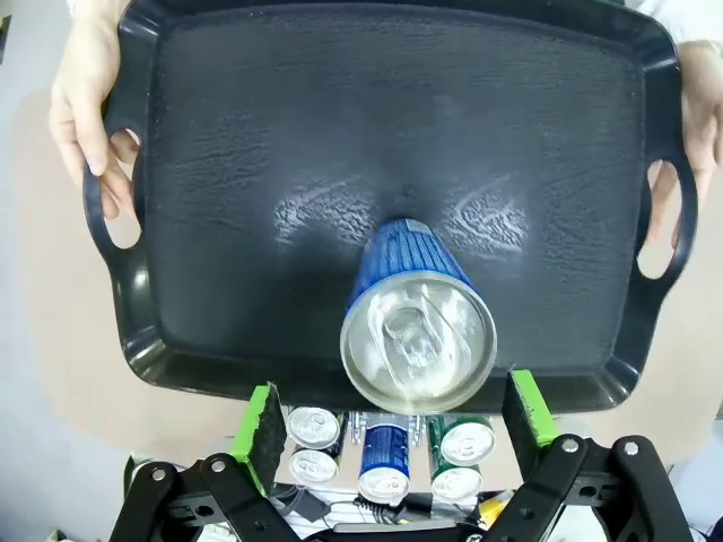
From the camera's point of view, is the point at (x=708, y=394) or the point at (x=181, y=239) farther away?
point at (x=708, y=394)
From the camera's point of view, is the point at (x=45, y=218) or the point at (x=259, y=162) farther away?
point at (x=45, y=218)
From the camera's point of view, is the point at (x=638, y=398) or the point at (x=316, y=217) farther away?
point at (x=638, y=398)
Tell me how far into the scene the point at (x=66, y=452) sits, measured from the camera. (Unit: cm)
133.2
